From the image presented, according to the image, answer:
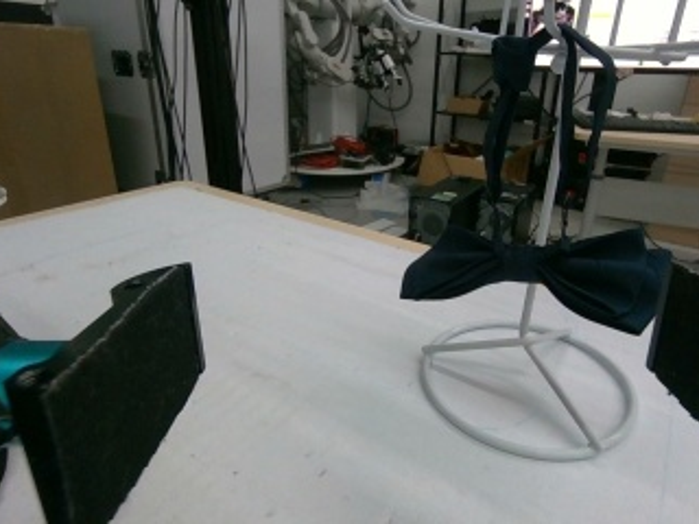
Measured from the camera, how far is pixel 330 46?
2.951 meters

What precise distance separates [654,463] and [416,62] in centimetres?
347.4

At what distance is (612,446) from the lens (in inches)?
10.12

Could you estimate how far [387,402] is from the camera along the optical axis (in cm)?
29.2

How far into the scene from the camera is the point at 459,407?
28.8cm

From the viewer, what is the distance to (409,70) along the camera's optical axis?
3.388m

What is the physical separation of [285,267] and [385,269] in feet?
0.326

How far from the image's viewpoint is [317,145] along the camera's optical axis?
3.231 meters

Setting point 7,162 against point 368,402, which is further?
point 7,162

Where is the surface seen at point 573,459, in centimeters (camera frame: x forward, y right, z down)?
(24.9, 12.1, 10.7)

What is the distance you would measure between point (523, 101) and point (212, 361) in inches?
112.05

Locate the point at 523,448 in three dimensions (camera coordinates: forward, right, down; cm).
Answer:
(25.3, 9.5, 10.2)

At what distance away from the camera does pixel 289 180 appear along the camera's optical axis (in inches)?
116.36

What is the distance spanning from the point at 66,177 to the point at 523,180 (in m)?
2.157

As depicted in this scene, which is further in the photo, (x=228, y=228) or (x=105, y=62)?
(x=105, y=62)

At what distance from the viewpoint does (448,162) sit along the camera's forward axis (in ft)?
8.595

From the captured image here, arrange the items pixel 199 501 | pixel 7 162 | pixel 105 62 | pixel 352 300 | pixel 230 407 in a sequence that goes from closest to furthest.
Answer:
pixel 199 501 → pixel 230 407 → pixel 352 300 → pixel 7 162 → pixel 105 62
